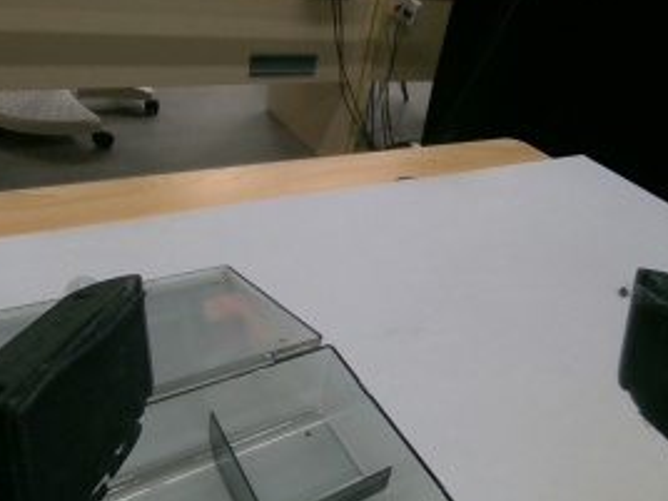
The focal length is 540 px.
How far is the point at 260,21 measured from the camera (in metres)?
1.452

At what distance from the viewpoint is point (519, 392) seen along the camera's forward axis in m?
0.320

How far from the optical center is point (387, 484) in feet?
0.782

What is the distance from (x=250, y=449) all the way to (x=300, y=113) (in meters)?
1.914

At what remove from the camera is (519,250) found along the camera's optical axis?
1.497ft

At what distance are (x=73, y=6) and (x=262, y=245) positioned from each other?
111.9 centimetres

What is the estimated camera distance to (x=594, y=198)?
57.4 centimetres

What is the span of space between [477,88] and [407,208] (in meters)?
0.912

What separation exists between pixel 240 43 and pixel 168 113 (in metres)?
0.747

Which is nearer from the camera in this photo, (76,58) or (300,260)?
(300,260)

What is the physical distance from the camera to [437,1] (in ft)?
5.367

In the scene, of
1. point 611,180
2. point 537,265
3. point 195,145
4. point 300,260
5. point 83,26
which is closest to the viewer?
point 300,260

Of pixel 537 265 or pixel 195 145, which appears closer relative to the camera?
pixel 537 265

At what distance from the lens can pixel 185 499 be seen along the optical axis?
8.99 inches

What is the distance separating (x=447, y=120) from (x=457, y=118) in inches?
1.54

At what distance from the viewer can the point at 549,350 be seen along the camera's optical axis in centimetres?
35.6

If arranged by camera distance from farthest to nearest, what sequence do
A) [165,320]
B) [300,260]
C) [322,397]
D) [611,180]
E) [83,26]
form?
[83,26] > [611,180] > [300,260] > [165,320] > [322,397]

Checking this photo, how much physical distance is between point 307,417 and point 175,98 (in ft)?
7.139

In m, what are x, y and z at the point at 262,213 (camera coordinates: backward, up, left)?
(-0.436, 0.030, 0.057)

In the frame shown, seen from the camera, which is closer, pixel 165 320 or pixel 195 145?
pixel 165 320

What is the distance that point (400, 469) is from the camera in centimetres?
22.7

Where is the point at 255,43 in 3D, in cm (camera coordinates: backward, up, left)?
(-148.0, 56.1, 21.4)

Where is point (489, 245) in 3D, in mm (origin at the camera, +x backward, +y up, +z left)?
(-455, 4, -130)
